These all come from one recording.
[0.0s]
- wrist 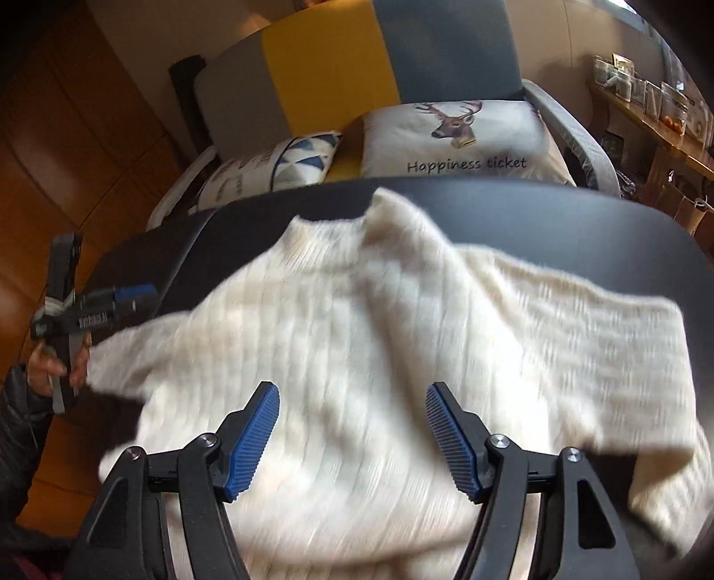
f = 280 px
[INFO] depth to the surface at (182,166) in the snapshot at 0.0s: 49 inches
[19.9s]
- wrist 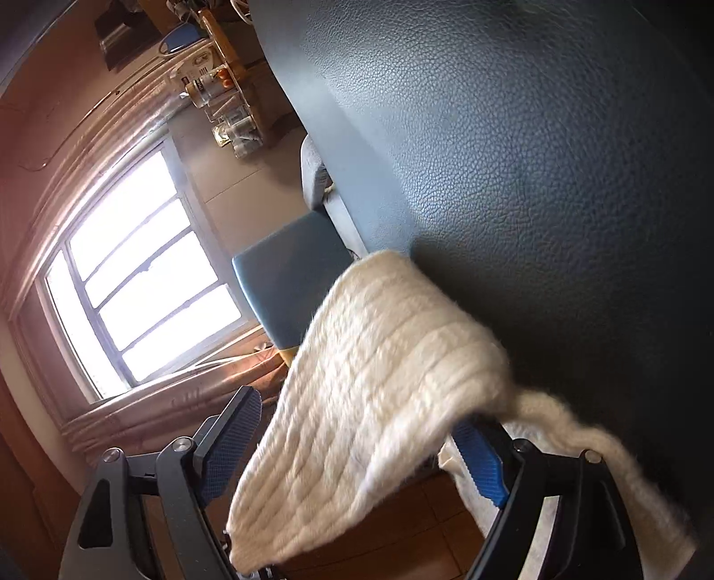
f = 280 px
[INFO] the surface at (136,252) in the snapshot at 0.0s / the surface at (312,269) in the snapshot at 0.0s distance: 25 inches
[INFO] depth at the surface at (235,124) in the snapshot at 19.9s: 30 inches
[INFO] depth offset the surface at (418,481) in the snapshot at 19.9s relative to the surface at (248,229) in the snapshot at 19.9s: 18 inches
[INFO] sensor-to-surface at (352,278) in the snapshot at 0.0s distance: 10 inches
